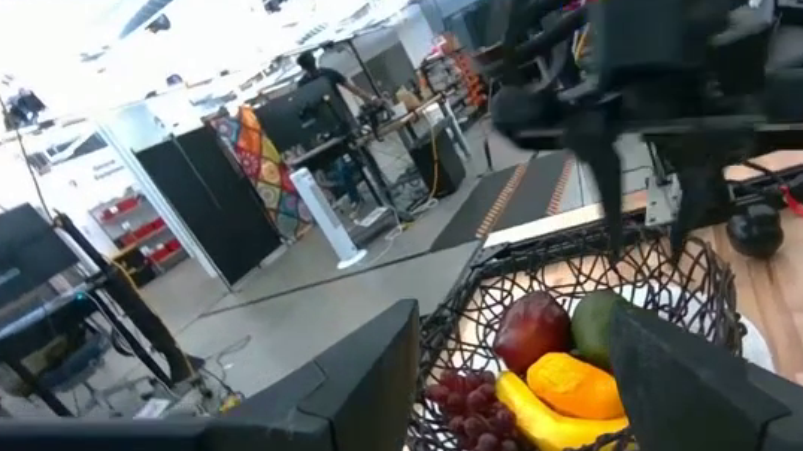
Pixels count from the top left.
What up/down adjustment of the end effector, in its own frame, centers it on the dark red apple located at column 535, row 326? down by 7.6 in
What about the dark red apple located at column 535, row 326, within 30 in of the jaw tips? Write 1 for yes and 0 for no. 1
